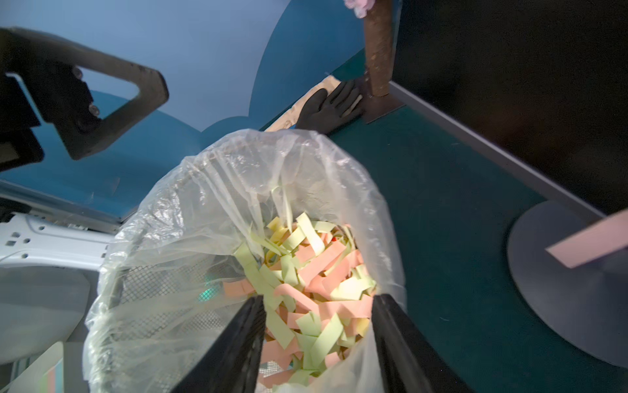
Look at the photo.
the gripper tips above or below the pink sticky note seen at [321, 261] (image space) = below
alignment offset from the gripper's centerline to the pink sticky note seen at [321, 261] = right: 0.8 centimeters, down: 14.6 centimeters
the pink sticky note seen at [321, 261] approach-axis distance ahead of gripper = 17.5 centimeters
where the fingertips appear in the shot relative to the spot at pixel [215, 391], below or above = above
